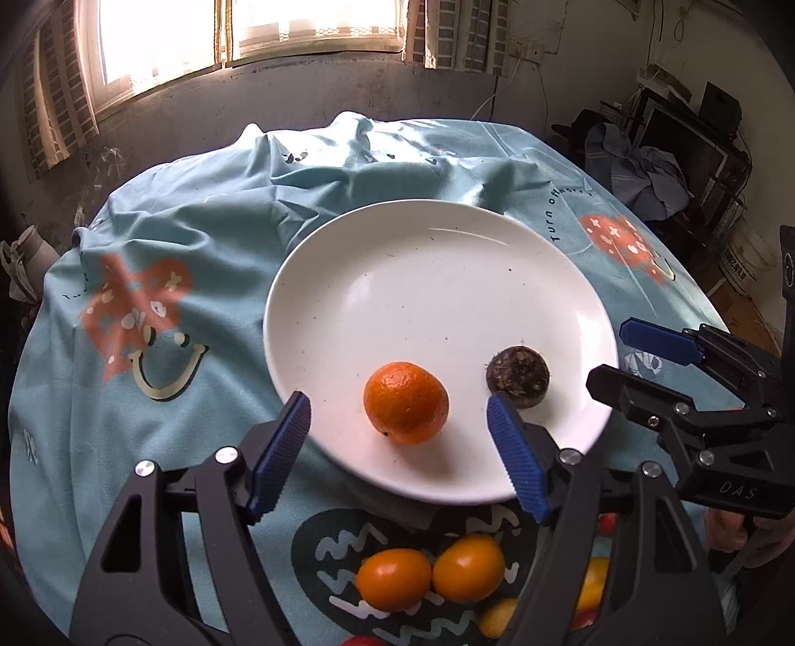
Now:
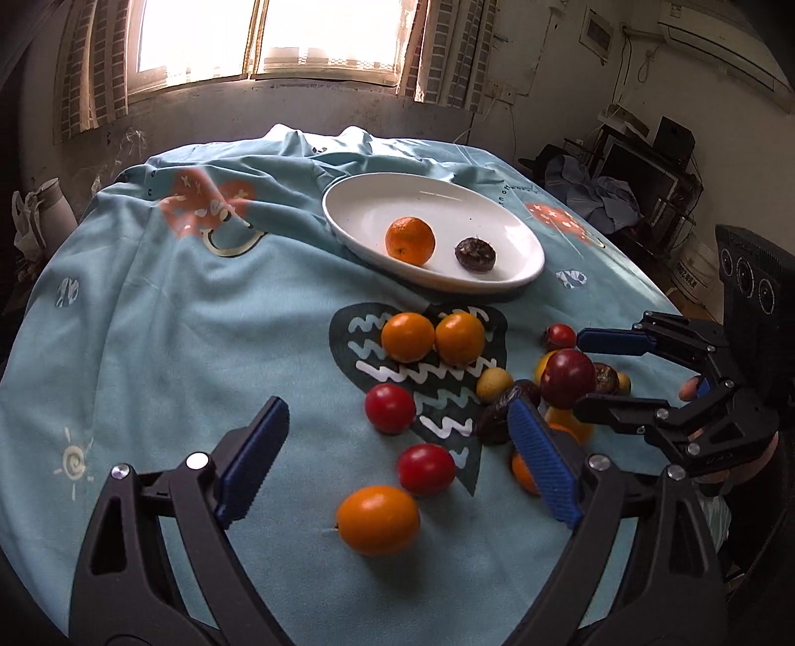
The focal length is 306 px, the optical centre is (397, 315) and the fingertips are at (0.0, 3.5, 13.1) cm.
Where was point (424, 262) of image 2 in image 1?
[427, 439]
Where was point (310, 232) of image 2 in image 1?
[252, 360]
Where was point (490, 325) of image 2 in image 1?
[518, 543]
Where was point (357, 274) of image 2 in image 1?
[317, 470]
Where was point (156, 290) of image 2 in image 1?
[97, 464]
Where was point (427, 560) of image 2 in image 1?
out of view
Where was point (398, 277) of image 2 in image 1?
[381, 488]
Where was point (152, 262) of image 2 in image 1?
[89, 416]
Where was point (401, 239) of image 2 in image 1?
[387, 420]
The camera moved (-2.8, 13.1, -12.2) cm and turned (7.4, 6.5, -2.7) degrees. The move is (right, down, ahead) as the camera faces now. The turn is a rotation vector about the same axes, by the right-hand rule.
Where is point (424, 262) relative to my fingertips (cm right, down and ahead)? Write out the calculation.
In image 1: (427, 439)
Lens distortion: small
Corrected for the turn = (427, 439) rotated by (-7.4, -6.5, 2.7) degrees = (386, 488)
Parallax in y = 488 − 262 = 226 px
Pixels from centre = 488 − 315 = 173 px
Depth = (focal length × move down − pixels from centre × move ahead) / parallax = (306 × 13.1 − 173 × (-12.2)) / 226 = (4008.6 − (-2110.6)) / 226 = 6119.2 / 226 = 27.1 cm
Right of the camera = (x − centre x) × depth / focal length = (424 − 397) × 27.1 / 306 = 2.4 cm
Down from the camera = (y − centre y) × depth / focal length = (262 − 315) × 27.1 / 306 = -4.7 cm
From the fingertips = (right, down, depth) − fingertips = (2.4, -4.7, 27.1) − (0.0, 3.5, 13.1) = (2.4, -8.2, 14.0) cm
Would the fingertips close on that exact spot? no
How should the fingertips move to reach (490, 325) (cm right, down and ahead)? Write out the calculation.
In image 1: (518, 543)
Lens distortion: too large to triangulate
Depth ≈ 24.4 cm
Right of the camera ≈ 7.6 cm
Down from the camera ≈ 0.8 cm
From the fingertips = (right, down, depth) − fingertips = (7.6, 0.8, 24.4) − (0.0, 3.5, 13.1) = (7.6, -2.7, 11.3) cm
Would the fingertips close on that exact spot? no
